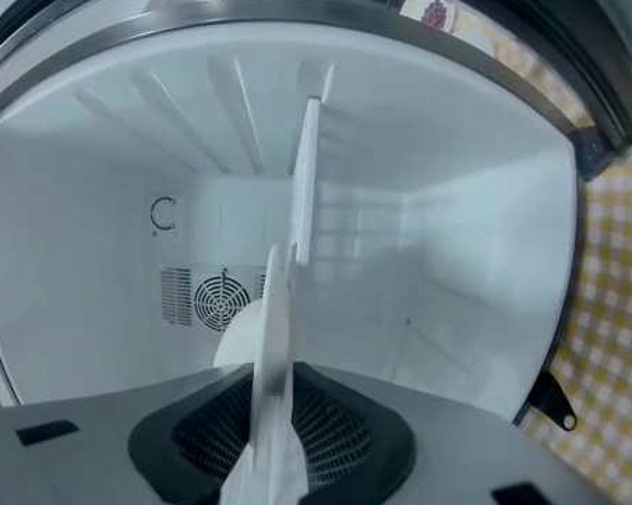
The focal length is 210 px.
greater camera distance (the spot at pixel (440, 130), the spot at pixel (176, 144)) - The spot at pixel (176, 144)
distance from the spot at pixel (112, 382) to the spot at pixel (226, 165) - 0.314 meters
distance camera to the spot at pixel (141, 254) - 0.236 meters
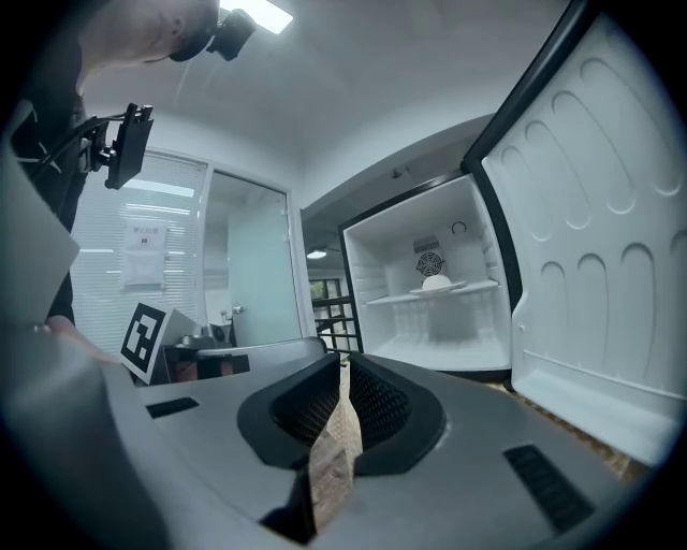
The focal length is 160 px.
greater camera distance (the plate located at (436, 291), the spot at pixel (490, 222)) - The plate located at (436, 291)
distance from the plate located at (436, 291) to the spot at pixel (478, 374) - 0.215 meters
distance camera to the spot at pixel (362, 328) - 0.467 meters
